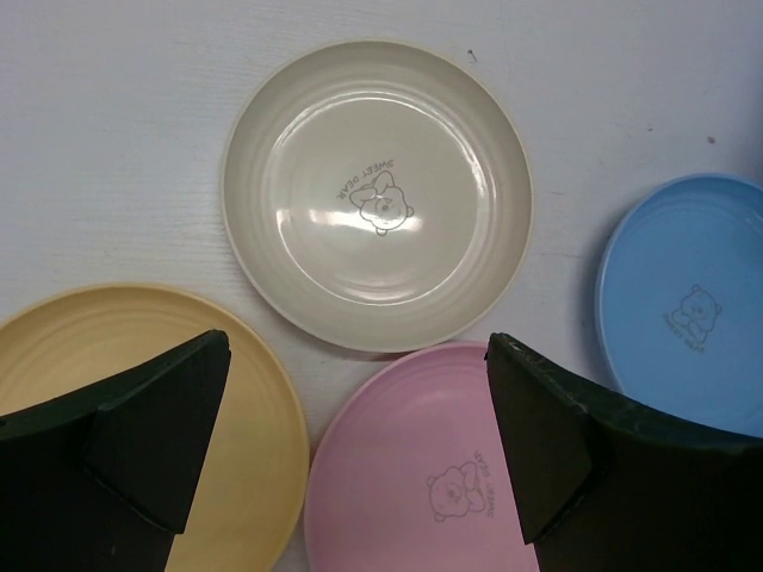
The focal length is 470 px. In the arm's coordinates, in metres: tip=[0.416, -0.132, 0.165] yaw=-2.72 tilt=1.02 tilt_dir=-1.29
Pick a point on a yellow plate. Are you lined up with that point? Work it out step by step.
Yellow plate: at (88, 334)
Where the gripper would land, going straight down: (316, 344)
Error right in the picture ≈ -0.132 m
Error up in the picture ≈ 0.006 m
Picture right, in the arm's axes = (cos(yaw), sin(yaw)) = (cos(-2.72), sin(-2.72)) = (-0.912, -0.409)
Picture up, in the arm's axes = (-sin(yaw), cos(yaw)) = (0.409, -0.912)
Move = error right × picture right + error up × picture up = -0.132 × (-0.912, -0.409) + 0.006 × (0.409, -0.912) = (0.123, 0.049) m
Goal = tip + move = (0.416, -0.132) + (0.123, 0.049) = (0.539, -0.083) m
Distance to move = √(0.123² + 0.049²) = 0.132 m
Lined up (within 0.02 m)? 0.132 ≥ 0.02, so no
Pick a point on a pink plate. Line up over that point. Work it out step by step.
Pink plate: at (409, 489)
Where the gripper would land, going straight down: (316, 344)
Error right in the picture ≈ 0.061 m
Error up in the picture ≈ -0.092 m
Picture right, in the arm's axes = (cos(yaw), sin(yaw)) = (cos(-2.72), sin(-2.72)) = (-0.912, -0.409)
Picture up, in the arm's axes = (-sin(yaw), cos(yaw)) = (0.409, -0.912)
Move = error right × picture right + error up × picture up = 0.061 × (-0.912, -0.409) + (-0.092) × (0.409, -0.912) = (-0.093, 0.059) m
Goal = tip + move = (0.416, -0.132) + (-0.093, 0.059) = (0.323, -0.073) m
Distance to move = √((-0.093)² + 0.059²) = 0.110 m
Lined up already (within 0.02 m)? 0.110 ≥ 0.02, so no
